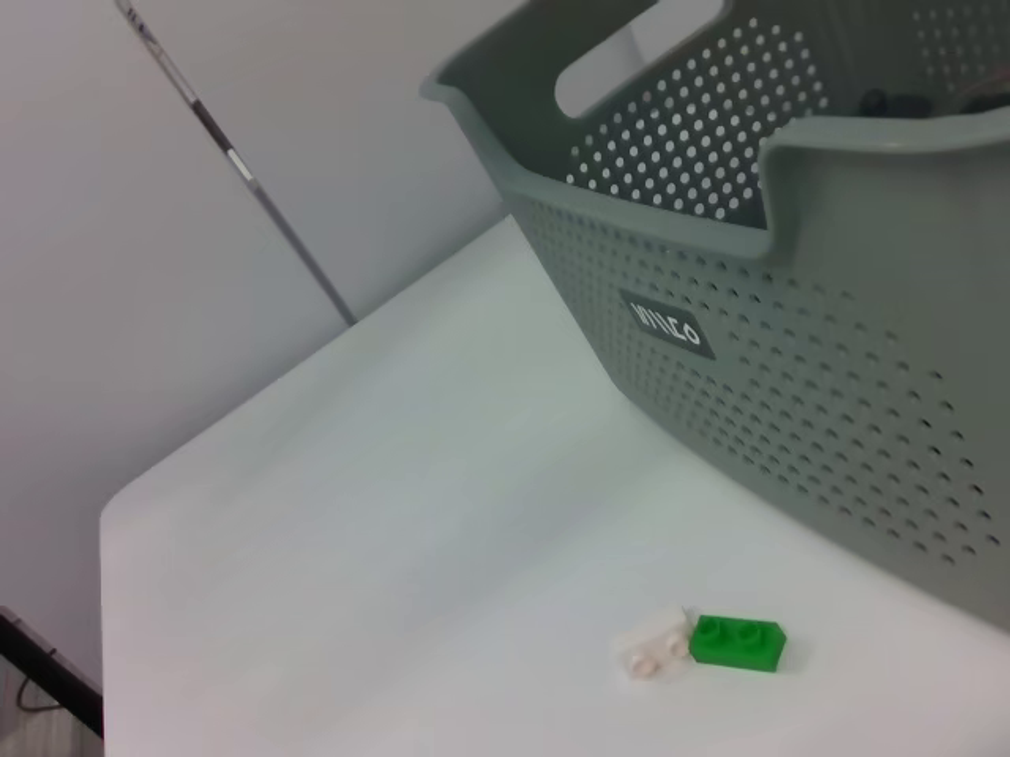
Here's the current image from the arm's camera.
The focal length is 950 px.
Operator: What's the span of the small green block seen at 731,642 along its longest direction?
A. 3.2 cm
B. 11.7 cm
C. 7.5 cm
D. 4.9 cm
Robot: A.
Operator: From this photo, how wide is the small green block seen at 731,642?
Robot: 1.6 cm
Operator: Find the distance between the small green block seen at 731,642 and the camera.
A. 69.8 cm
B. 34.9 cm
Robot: B.
